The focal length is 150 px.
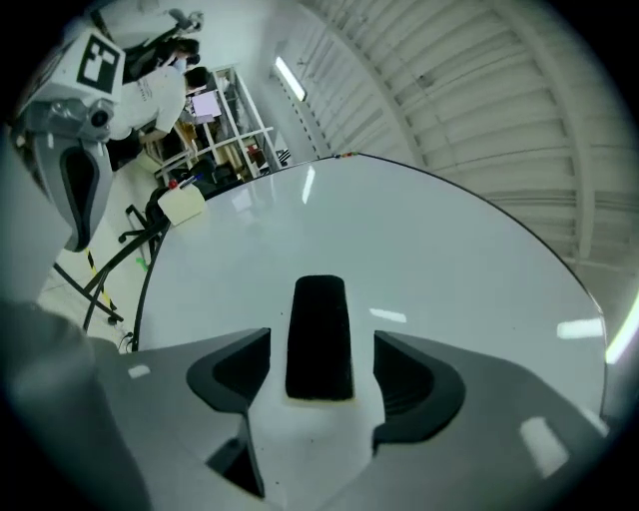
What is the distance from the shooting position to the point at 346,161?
594 mm

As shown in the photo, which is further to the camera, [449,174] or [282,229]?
[449,174]

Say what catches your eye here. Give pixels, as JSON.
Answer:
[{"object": "eraser", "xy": [319, 337]}]

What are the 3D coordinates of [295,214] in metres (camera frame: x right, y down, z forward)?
(-0.055, -0.088, 0.313)

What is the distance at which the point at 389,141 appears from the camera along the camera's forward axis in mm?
1566

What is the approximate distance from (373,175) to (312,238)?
0.360m

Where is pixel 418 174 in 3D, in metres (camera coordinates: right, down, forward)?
(0.360, -0.299, 0.458)

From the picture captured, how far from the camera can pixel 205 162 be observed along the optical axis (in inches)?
36.49

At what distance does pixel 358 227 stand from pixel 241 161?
8.437 feet

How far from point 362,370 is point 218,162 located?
2.755 meters

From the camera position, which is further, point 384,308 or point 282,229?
point 282,229

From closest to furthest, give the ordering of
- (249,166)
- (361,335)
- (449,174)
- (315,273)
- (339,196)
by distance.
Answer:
(361,335), (315,273), (339,196), (449,174), (249,166)

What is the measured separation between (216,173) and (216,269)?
1.175 metres

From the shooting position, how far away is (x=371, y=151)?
1.900 meters

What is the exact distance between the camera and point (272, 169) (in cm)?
267.5

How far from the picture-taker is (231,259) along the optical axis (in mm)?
236

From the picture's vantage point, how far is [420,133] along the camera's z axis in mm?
1221

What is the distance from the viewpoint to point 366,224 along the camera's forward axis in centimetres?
26.7
